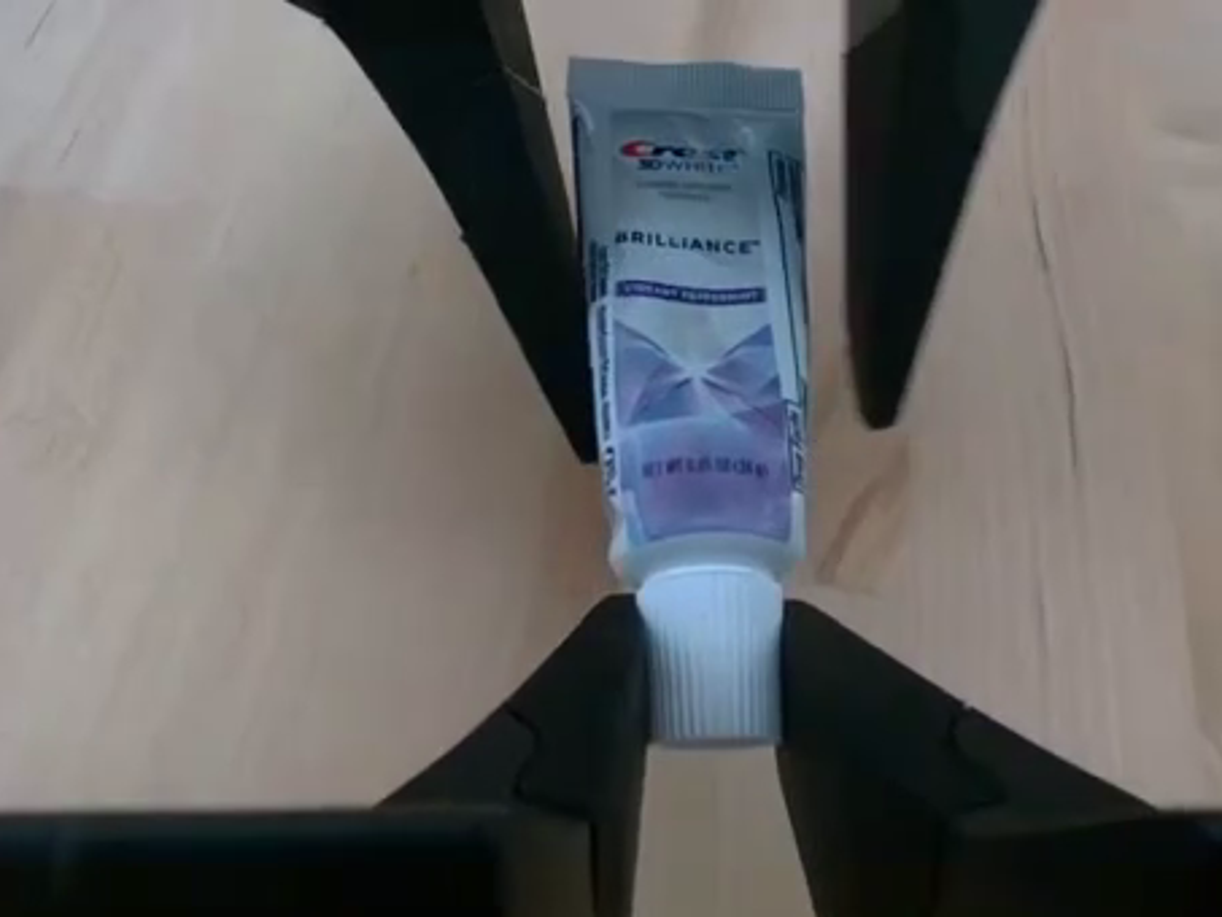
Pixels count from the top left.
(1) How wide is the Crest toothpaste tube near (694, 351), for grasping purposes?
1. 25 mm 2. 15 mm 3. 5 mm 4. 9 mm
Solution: 1
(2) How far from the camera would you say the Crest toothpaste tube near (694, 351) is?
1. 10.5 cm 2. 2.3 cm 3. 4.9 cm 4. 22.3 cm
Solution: 1
